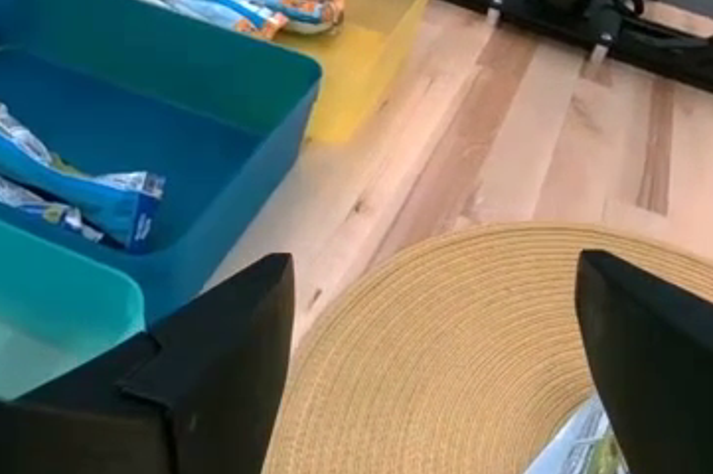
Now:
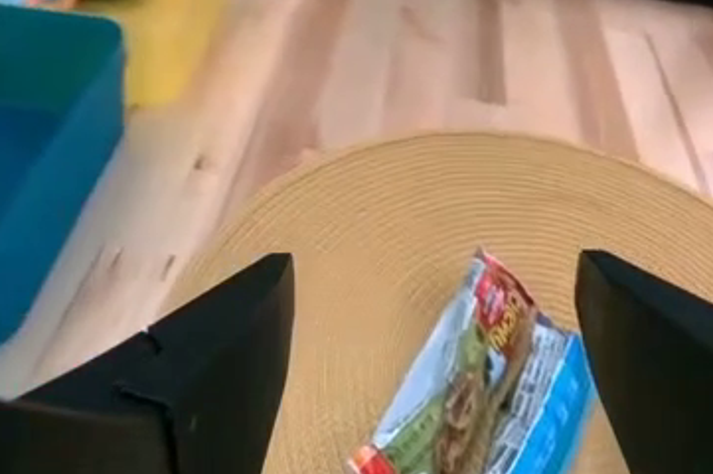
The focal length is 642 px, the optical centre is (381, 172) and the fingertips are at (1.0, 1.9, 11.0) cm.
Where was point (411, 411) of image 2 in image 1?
out of view
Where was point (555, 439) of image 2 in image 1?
out of view
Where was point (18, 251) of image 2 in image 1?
[196, 253]
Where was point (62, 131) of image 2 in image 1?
[257, 152]
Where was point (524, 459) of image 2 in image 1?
out of view
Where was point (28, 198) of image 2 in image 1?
[219, 207]
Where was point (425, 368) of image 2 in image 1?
[548, 465]
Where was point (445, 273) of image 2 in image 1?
[582, 373]
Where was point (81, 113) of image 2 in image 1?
[274, 138]
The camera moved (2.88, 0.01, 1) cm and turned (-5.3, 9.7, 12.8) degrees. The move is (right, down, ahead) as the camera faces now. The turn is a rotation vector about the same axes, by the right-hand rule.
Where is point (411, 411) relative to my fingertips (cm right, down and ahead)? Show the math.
Same point in image 1: out of view, so can't triangulate
Depth ≈ 26.3 cm
Right of the camera = (x − centre x) × depth ÷ focal length = (411 − 381) × 26.3 ÷ 642 = 1.2 cm
Down from the camera = (y − centre y) × depth ÷ focal length = (411 − 172) × 26.3 ÷ 642 = 9.8 cm
From the fingertips = (right, down, depth) − fingertips = (1.2, 9.8, 26.3) − (1.0, 1.9, 11.0) = (0.2, 7.9, 15.3) cm
Between the fingers? no
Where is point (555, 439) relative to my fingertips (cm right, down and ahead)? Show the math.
Same point in image 1: out of view, so can't triangulate
Depth ≈ 26.0 cm
Right of the camera = (x − centre x) × depth ÷ focal length = (555 − 381) × 26.0 ÷ 642 = 7.0 cm
Down from the camera = (y − centre y) × depth ÷ focal length = (439 − 172) × 26.0 ÷ 642 = 10.8 cm
From the fingertips = (right, down, depth) − fingertips = (7.0, 10.8, 26.0) − (1.0, 1.9, 11.0) = (6.0, 8.9, 15.0) cm
Between the fingers? no
